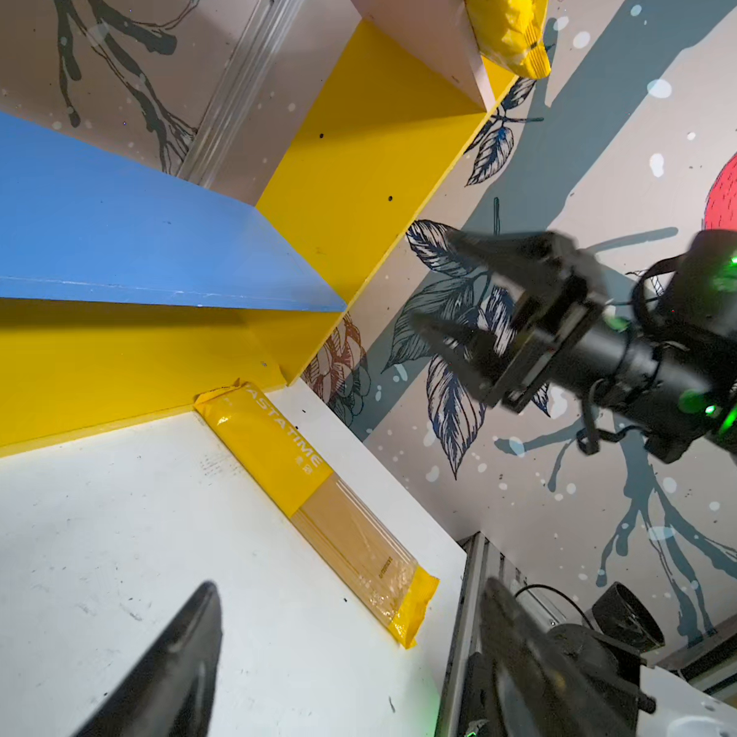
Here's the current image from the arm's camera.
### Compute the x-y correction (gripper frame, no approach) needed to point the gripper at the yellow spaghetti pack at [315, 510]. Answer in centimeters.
Shift 2.9 centimetres to the left and 22.6 centimetres down.

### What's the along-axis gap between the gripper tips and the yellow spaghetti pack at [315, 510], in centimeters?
24.8 centimetres more.

